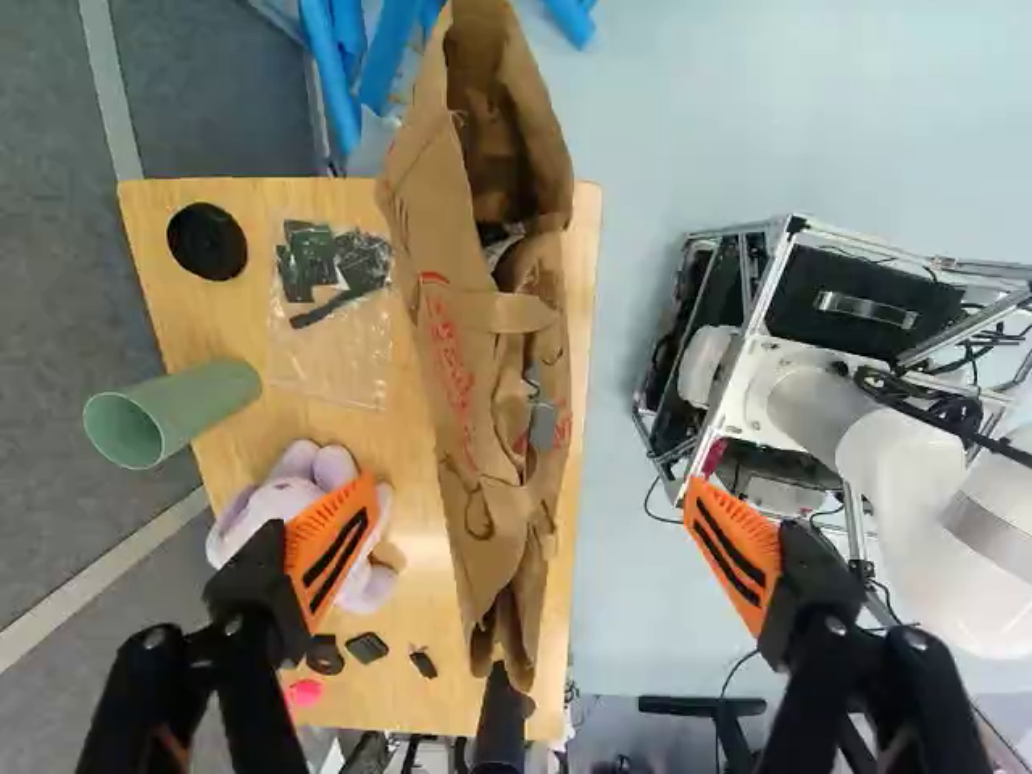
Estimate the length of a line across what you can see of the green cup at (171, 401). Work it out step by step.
Physical size ≈ 8.1 cm
Opposite edges: (164, 376), (183, 445)
Size in pixels = √((183 − 164)² + (445 − 376)²) = 72 px
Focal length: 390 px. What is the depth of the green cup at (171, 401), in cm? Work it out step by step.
Distance from the camera = focal length × physical size / size in pixels = 390 × 8.1 / 72 = 43.9 cm
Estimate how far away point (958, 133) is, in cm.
101.4
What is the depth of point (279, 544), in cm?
12.4
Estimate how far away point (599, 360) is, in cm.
126.1
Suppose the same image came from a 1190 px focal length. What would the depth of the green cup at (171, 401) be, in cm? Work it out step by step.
Distance from the camera = focal length × physical size / size in pixels = 1190 × 8.1 / 72 = 133.9 cm
